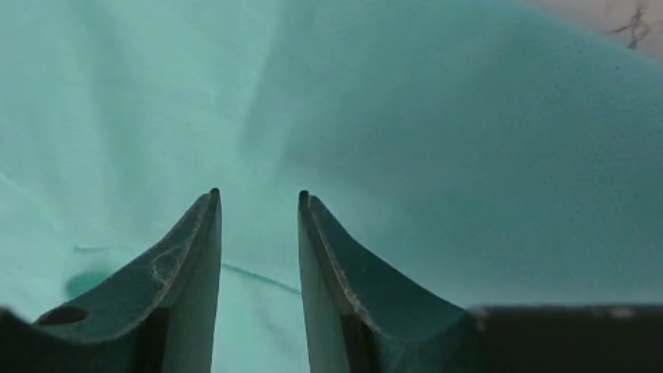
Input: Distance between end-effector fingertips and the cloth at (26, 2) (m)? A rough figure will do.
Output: 0.10 meters
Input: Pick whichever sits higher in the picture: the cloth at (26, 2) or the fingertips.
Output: the cloth at (26, 2)
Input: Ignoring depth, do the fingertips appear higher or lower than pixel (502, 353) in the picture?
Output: higher
